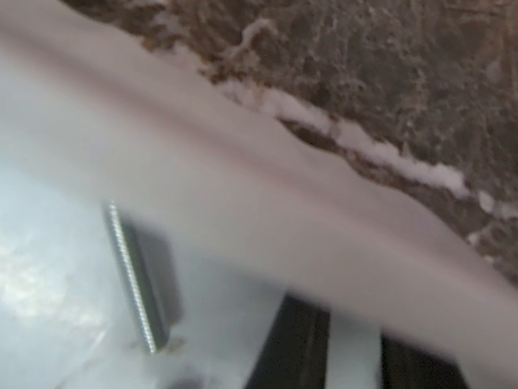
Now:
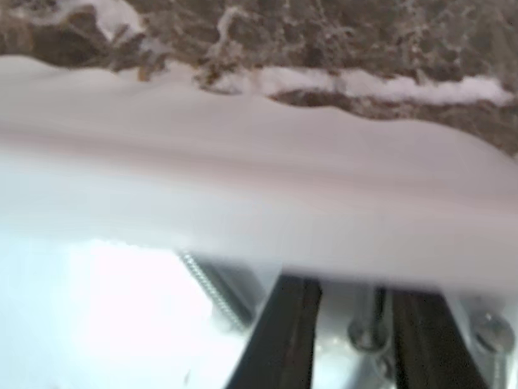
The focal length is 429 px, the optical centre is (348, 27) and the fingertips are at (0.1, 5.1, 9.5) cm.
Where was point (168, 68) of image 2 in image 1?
[176, 51]
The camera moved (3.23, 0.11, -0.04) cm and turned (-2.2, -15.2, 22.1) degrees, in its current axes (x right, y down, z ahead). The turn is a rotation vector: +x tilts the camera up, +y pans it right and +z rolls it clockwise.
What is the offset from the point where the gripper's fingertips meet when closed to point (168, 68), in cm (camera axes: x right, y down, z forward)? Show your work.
Match in image 1: (176, 51)
Lens distortion: small
Without the rotation = (176, 51) rotated by (2.2, 15.2, -22.1) degrees = (313, 72)
Parallax in x = 313 - 168 = 145 px
Pixels from centre = 313 - 348 = -35 px
Depth = (focal length * move right - pixels from centre * move ahead) / parallax = (429 * 3.23 - (-35) * (-0.04)) / 145 = (1385.67 - 1.4) / 145 = 1384.27 / 145 = 9.5 cm
Right of the camera = (x - centre x) * depth / focal length = (168 - 348) * 9.5 / 429 = -4.0 cm
Down from the camera = (y - centre y) * depth / focal length = (68 - 27) * 9.5 / 429 = 0.9 cm
From the fingertips = (right, down, depth) - fingertips = (-4.0, 0.9, 9.5) - (0.1, 5.1, 9.5) = (-4.1, -4.2, 0.0) cm
Between the fingers? no
